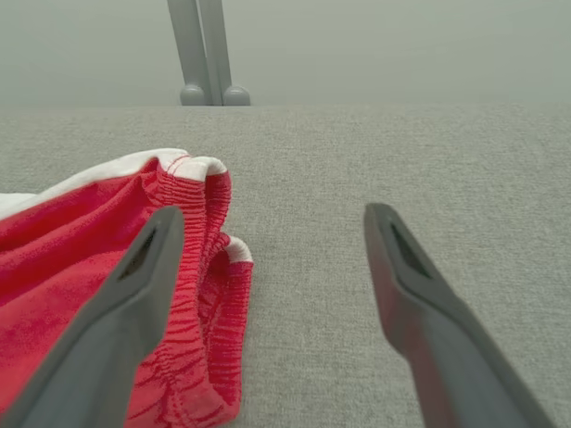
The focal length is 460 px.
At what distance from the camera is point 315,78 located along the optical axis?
646mm

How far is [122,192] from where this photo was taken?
0.20 meters

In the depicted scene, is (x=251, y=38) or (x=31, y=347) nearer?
(x=31, y=347)

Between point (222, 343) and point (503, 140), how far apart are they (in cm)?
24.6

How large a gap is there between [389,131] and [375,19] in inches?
12.04

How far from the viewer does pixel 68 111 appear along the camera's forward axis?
0.39 meters

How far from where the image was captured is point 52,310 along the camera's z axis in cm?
18.6

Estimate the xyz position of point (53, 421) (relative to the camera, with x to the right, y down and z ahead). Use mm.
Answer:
(-31, 28, 61)

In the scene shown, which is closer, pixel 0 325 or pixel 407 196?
pixel 0 325

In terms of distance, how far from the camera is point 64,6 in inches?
23.92

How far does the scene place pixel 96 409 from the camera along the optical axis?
6.6 centimetres

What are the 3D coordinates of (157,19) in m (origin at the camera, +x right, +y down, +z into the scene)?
(-0.178, -0.271, 0.613)

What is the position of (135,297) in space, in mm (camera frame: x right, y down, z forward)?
(-27, 15, 82)

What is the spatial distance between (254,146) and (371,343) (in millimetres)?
170

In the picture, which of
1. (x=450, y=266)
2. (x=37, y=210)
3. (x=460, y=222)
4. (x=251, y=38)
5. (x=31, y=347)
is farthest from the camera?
(x=251, y=38)

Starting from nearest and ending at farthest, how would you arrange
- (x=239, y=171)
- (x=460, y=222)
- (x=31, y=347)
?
1. (x=31, y=347)
2. (x=460, y=222)
3. (x=239, y=171)

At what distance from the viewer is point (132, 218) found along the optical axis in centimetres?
20.1

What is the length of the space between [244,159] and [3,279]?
165 mm

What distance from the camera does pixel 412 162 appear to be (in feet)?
1.01

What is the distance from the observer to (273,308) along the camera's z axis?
8.75 inches

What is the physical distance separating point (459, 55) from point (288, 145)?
1.278ft

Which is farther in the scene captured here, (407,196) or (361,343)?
(407,196)

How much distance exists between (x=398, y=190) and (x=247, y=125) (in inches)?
5.18
